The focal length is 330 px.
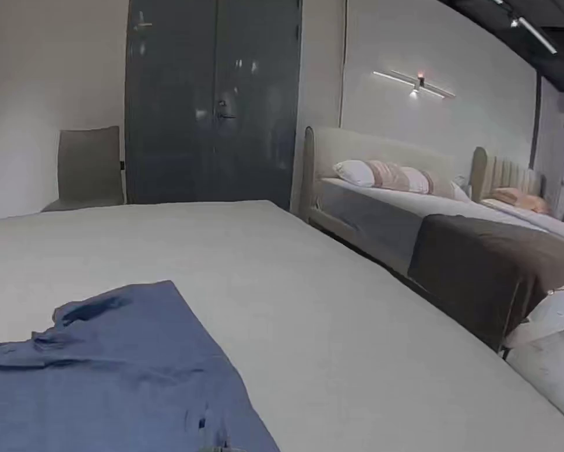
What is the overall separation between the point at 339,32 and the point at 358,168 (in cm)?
137.3

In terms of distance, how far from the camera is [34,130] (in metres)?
2.061

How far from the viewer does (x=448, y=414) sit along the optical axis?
0.287 meters

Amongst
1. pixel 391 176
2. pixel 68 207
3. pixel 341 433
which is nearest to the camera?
pixel 341 433

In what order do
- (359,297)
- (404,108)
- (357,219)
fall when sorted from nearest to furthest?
(359,297) < (357,219) < (404,108)

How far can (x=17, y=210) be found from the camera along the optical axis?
2099mm

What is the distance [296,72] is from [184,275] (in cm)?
270.6

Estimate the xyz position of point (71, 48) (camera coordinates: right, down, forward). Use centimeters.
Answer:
(-152.1, -150.8, 205.6)

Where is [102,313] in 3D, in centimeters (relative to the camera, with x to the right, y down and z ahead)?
(-23.2, 10.6, 37.6)

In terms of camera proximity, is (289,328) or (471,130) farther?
(471,130)

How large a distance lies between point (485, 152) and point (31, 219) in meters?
4.509

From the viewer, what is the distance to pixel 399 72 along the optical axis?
10.322 ft

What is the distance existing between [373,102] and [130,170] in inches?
91.17

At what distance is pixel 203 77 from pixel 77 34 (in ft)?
3.559

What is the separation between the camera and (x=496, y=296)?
1.209m

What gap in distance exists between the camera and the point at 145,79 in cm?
237.5

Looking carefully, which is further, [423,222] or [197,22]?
[197,22]

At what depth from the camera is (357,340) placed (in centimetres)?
41.1

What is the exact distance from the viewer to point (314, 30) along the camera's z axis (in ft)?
9.080

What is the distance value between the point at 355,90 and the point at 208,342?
10.315 ft

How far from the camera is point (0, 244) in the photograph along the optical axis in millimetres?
648

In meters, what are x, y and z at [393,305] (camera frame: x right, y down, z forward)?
(0.189, 0.125, 0.527)

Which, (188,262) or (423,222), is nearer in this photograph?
(188,262)
